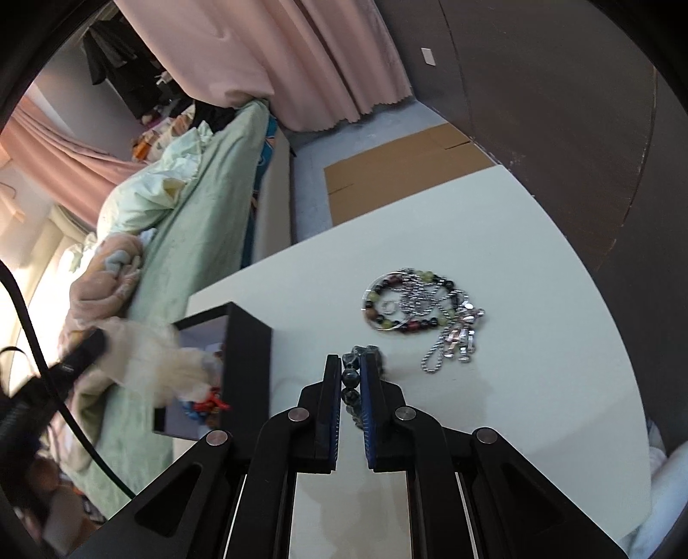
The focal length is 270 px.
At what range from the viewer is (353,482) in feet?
0.506

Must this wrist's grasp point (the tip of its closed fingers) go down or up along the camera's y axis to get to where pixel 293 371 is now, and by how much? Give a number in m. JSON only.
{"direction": "down", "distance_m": 0.028}

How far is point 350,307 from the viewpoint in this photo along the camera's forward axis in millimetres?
226

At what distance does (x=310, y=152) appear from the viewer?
4.512 feet

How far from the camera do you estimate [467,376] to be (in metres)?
0.160

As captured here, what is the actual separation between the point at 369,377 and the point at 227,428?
0.417 ft

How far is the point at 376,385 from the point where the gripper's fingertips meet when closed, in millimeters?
34

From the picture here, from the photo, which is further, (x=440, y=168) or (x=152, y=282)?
(x=440, y=168)

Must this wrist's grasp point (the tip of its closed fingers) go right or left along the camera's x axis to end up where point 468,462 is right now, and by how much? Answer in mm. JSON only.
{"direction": "right", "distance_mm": 34}

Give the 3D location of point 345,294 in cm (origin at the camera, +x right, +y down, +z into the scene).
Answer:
(-0.2, -0.2, 23.3)

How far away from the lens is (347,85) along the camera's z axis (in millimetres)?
1108

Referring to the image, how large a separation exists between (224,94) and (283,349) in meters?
1.339

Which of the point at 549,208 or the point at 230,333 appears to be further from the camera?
the point at 549,208

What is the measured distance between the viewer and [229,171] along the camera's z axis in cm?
61.4

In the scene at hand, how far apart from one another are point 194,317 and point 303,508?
196 mm

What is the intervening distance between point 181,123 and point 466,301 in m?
1.817

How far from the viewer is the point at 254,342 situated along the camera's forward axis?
0.220 metres

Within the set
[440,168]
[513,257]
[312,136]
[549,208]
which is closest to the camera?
[513,257]

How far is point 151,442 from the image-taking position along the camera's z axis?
9.66 inches

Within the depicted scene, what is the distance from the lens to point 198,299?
330 millimetres

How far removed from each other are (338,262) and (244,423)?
0.552 feet

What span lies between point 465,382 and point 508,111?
811mm

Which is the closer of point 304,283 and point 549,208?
point 304,283

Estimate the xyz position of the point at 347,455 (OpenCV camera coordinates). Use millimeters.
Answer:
(-1, 114, 167)

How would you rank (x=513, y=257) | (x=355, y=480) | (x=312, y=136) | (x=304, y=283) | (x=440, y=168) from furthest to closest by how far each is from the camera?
(x=312, y=136), (x=440, y=168), (x=304, y=283), (x=513, y=257), (x=355, y=480)

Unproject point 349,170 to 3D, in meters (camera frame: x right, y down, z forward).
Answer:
(0.006, -0.574, 1.115)

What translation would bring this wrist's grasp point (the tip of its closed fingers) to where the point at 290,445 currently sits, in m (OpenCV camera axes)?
(-0.017, 0.006, -0.064)
